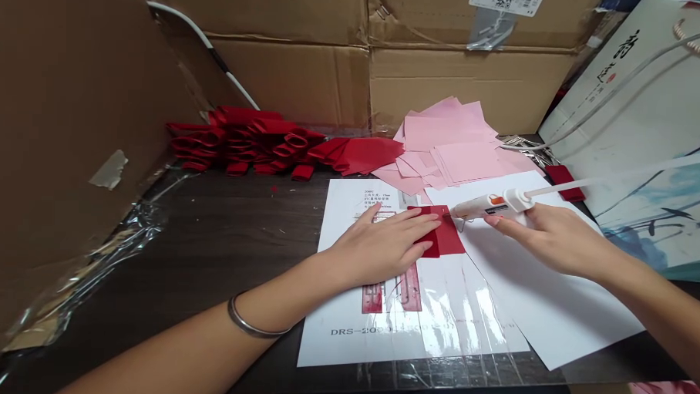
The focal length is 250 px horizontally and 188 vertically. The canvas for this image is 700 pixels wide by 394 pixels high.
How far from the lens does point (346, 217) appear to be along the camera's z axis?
0.338 meters

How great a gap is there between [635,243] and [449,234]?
0.223 meters

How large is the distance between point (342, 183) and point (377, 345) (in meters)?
0.273

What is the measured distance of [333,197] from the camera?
0.371 m

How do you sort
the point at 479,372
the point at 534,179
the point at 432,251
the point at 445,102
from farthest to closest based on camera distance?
1. the point at 445,102
2. the point at 534,179
3. the point at 432,251
4. the point at 479,372

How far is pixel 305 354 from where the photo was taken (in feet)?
0.724

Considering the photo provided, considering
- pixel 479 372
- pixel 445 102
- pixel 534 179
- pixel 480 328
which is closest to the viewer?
pixel 479 372

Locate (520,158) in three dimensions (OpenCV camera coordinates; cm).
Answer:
(29.7, -9.0, 38.8)

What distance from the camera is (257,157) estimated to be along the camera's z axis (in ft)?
1.353

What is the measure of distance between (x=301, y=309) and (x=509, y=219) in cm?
22.7

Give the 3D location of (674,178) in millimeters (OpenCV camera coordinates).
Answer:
(343, -29, 202)

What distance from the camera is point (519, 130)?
0.462m

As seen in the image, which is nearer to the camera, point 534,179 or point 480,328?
point 480,328

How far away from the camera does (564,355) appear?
0.185 meters

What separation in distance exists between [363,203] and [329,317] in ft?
0.616

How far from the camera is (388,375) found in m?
0.198

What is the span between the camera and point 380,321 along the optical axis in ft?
0.761

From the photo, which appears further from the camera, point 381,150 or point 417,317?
point 381,150

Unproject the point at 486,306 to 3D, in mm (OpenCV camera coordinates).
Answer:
(141, 152, 227)

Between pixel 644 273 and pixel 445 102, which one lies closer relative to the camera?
pixel 644 273

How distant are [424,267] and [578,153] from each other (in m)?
0.363

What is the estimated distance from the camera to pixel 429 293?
9.68 inches

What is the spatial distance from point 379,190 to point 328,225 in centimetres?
10.5
